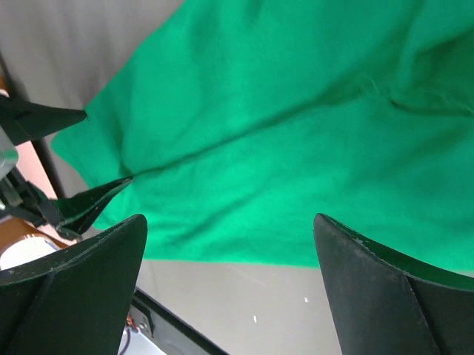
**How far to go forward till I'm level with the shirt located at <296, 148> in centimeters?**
Around 5.4 cm

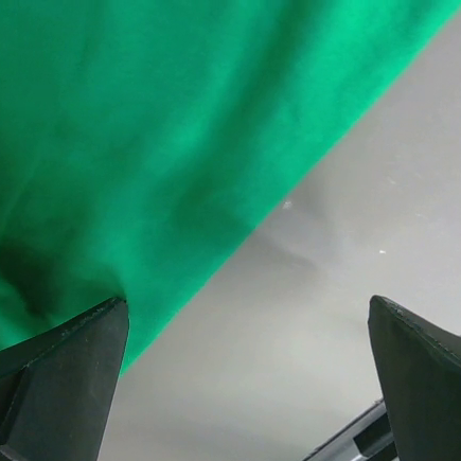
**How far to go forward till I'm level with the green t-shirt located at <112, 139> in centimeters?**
Around 1.6 cm

